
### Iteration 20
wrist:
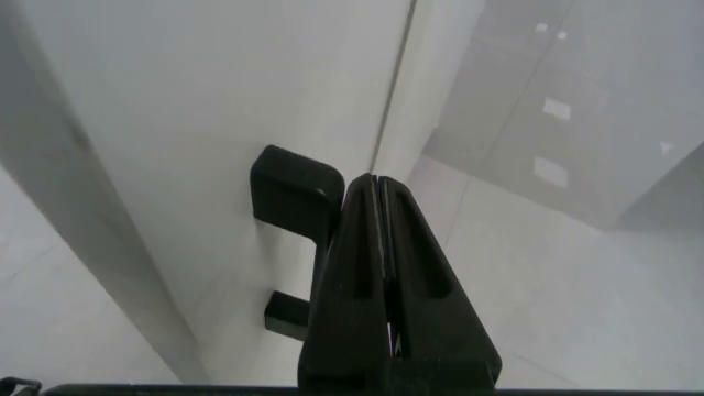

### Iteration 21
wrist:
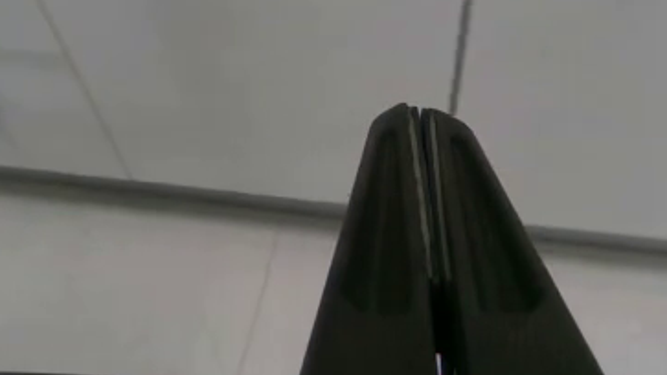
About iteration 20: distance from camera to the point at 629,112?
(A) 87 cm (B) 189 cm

A

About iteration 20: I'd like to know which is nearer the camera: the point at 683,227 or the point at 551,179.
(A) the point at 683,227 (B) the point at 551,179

B

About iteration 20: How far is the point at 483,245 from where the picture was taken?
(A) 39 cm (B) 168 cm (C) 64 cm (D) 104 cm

D

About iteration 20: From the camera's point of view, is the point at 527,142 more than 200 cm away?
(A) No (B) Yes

A

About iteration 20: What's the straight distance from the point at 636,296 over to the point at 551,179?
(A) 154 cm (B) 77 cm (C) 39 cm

C

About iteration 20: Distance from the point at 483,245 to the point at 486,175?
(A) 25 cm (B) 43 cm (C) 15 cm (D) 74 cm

A

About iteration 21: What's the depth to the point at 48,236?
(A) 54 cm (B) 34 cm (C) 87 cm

C

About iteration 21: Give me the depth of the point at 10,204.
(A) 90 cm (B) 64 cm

A

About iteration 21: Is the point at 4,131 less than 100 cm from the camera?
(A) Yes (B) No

A

